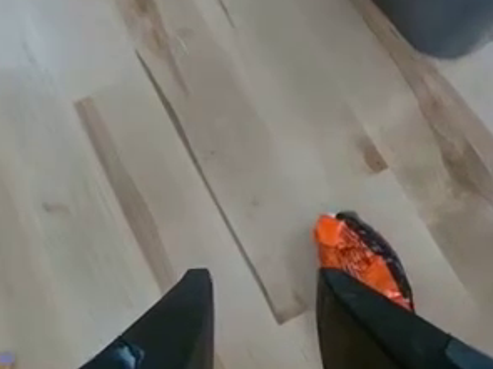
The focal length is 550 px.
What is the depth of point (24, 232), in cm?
27.8
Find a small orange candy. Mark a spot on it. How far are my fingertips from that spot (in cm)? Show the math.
Where the fingertips would meet: at (278, 297), depth: about 10.9 cm
Small orange candy: at (363, 256), depth: about 25.2 cm
Ahead = object depth - fingertip depth = 25.2 - 10.9 = 14.3 cm
Right of the fingertips: about 5.3 cm
Down from the fingertips: about 0.5 cm
Total distance = sqrt(ahead^2 + right^2 + down^2) = sqrt(14.3^2 + 5.3^2 + 0.5^2) = 15.3 cm
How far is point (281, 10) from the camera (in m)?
0.304
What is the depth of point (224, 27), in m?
0.303
